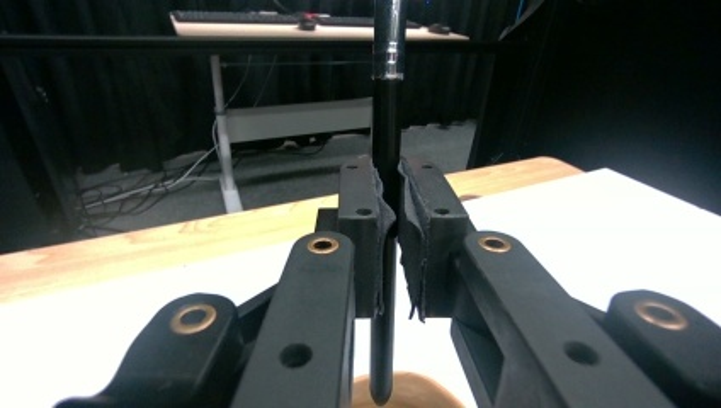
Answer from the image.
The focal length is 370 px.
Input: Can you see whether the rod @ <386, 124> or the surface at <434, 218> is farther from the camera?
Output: rod @ <386, 124>
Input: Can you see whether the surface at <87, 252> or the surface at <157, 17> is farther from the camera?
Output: surface at <157, 17>
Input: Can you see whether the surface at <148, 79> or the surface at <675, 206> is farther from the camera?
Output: surface at <148, 79>
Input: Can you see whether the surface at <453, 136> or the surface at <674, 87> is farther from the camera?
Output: surface at <453, 136>
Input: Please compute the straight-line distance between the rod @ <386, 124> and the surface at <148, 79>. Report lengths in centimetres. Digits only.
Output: 189
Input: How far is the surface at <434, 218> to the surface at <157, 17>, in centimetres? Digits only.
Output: 190
